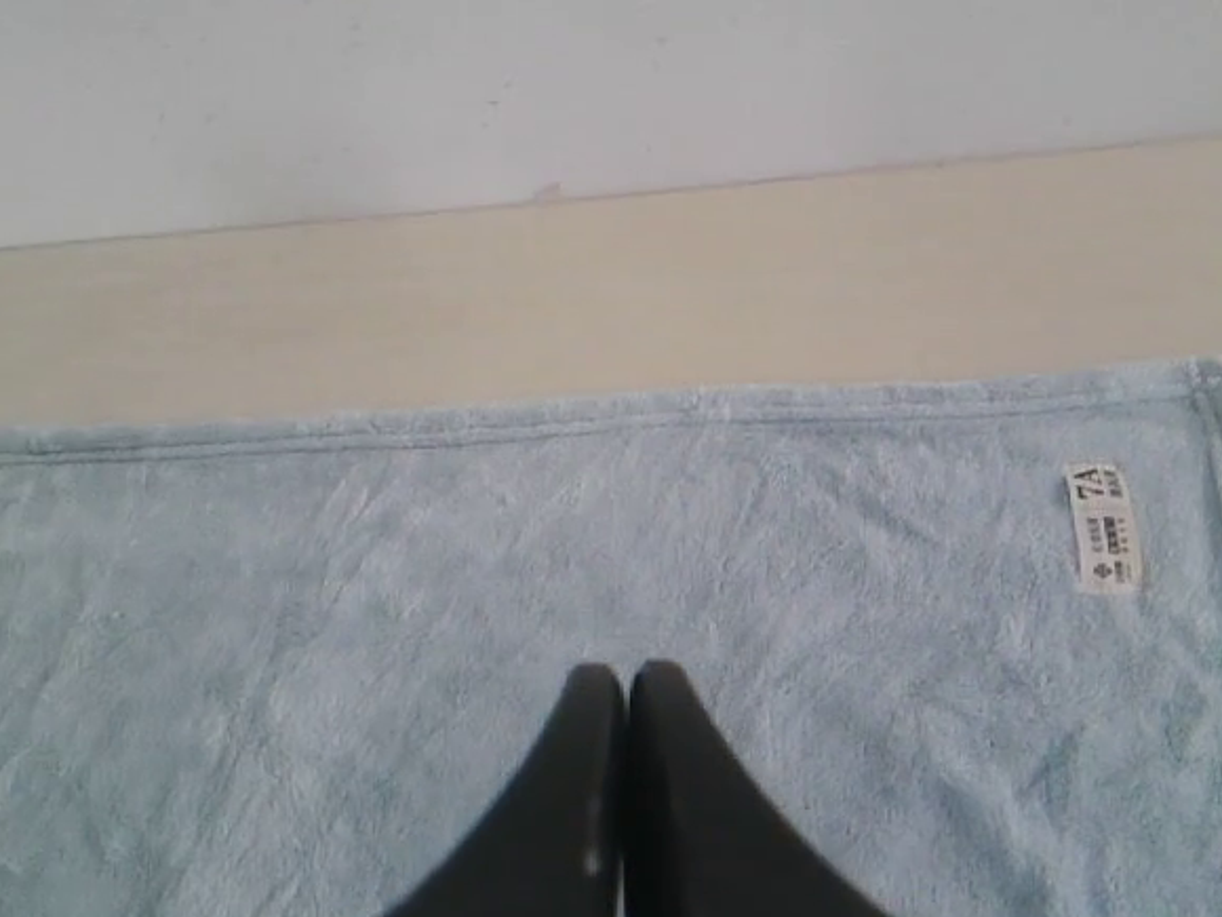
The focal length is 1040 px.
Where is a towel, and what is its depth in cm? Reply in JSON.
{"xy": [268, 654], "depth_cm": 43.8}
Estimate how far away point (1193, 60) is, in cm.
48.9
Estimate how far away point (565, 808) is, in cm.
8.5
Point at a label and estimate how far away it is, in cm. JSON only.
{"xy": [1102, 504], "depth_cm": 39.7}
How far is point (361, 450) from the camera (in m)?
0.504
